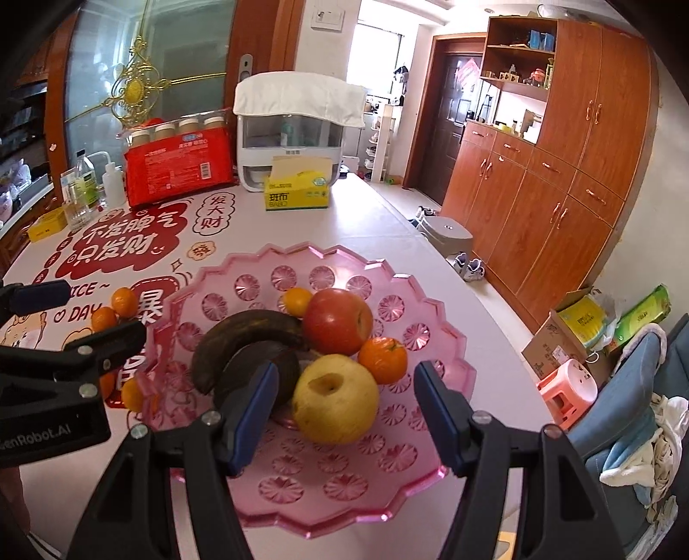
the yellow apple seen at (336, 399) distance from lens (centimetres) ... 17.2
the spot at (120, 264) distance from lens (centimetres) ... 32.9
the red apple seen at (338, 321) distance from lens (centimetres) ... 22.8
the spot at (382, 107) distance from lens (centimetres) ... 254.8
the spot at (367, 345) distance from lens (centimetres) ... 22.7
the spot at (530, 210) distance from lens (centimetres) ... 129.6
